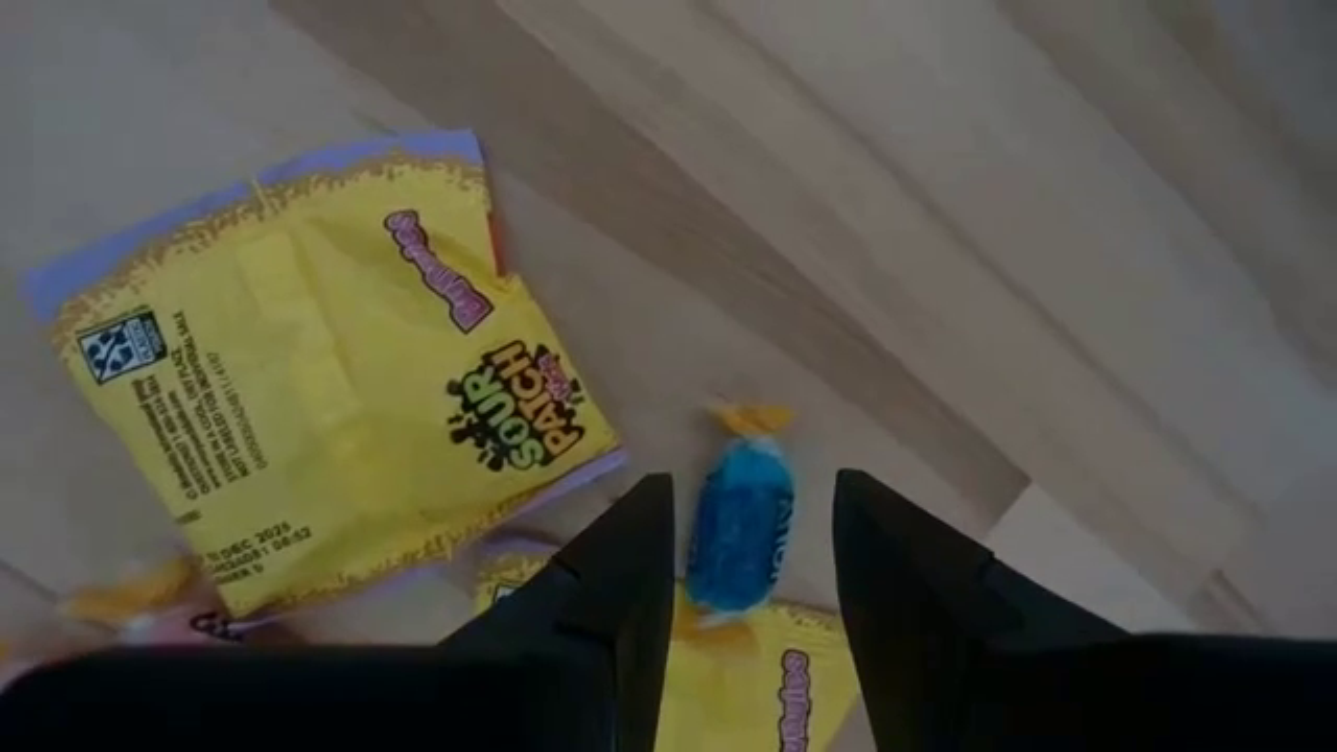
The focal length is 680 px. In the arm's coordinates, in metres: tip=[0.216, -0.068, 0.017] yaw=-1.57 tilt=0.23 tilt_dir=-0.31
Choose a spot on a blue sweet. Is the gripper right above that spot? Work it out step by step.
Blue sweet: at (740, 521)
Going straight down, the gripper lands at: (719, 456)
Error right in the image: about 0.004 m
Error up in the image: about -0.011 m
Image right, in the arm's axes = (cos(yaw), sin(yaw)) = (cos(-1.57), sin(-1.57)) = (0.001, -1.000)
Image up, in the arm's axes = (-sin(yaw), cos(yaw)) = (1.000, 0.001)
Move = error right * image right + error up * image up = 0.004 * (0.001, -1.000) + (-0.011) * (1.000, 0.001) = (-0.011, -0.004) m
New position = tip + move = (0.216, -0.068) + (-0.011, -0.004) = (0.205, -0.072) m
Length of the move = sqrt((-0.011)^2 + (-0.004)^2) = 0.012 m
Lined up (within 0.02 m)? 0.012 < 0.02, so yes
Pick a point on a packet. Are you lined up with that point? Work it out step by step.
Packet: at (293, 366)
Going straight down, the gripper lands at: (719, 456)
Error right in the image: about -0.075 m
Error up in the image: about 0.020 m
Image right, in the arm's axes = (cos(yaw), sin(yaw)) = (cos(-1.57), sin(-1.57)) = (0.001, -1.000)
Image up, in the arm's axes = (-sin(yaw), cos(yaw)) = (1.000, 0.001)
Move = error right * image right + error up * image up = -0.075 * (0.001, -1.000) + 0.020 * (1.000, 0.001) = (0.020, 0.075) m
New position = tip + move = (0.216, -0.068) + (0.020, 0.075) = (0.236, 0.007) m
Length of the move = sqrt(0.020^2 + 0.075^2) = 0.078 m
Lined up (within 0.02 m)? 0.078 >= 0.02, so no
